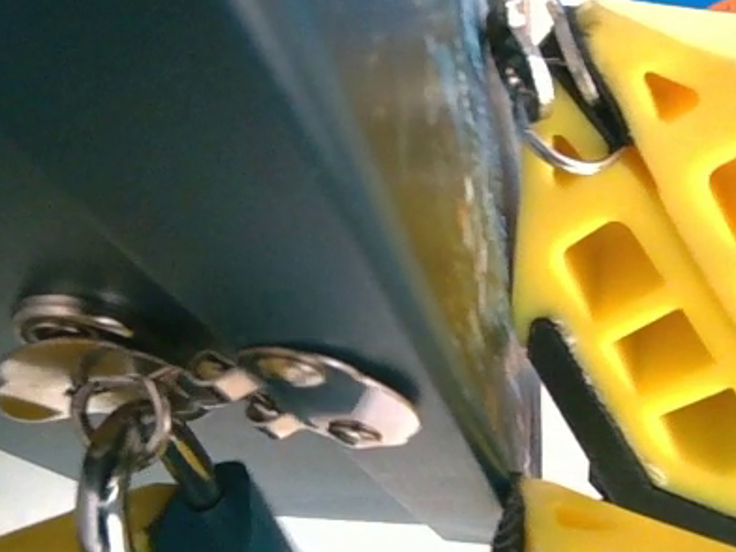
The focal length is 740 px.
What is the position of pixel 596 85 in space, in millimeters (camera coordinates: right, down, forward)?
(27, -23, 88)

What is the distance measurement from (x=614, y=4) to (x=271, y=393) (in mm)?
63

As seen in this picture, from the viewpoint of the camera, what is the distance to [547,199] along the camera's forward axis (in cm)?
9.4

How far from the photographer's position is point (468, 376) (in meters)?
0.065

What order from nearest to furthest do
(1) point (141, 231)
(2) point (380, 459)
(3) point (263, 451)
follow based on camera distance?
1. (1) point (141, 231)
2. (2) point (380, 459)
3. (3) point (263, 451)

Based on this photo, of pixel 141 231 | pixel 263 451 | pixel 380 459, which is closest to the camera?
pixel 141 231

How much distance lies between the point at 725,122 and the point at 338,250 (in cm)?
5.6

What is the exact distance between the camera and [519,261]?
98 millimetres

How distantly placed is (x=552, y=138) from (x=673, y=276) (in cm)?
2.2

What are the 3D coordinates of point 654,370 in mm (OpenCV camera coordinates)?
(35, 12, 93)

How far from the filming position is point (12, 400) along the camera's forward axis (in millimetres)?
66

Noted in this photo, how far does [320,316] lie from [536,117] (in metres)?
0.051

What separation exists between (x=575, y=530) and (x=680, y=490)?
2.2cm

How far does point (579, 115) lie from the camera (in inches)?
3.55

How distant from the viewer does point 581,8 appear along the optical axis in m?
0.091

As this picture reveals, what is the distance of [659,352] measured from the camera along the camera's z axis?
3.67 inches

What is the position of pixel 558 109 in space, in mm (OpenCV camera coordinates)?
(23, -20, 91)

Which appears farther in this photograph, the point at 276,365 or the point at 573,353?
the point at 573,353

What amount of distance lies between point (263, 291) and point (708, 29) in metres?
0.065

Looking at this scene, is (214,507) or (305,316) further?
(214,507)

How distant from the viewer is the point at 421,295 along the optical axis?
0.052 meters

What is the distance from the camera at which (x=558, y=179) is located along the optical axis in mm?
93

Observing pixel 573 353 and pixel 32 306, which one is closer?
pixel 32 306
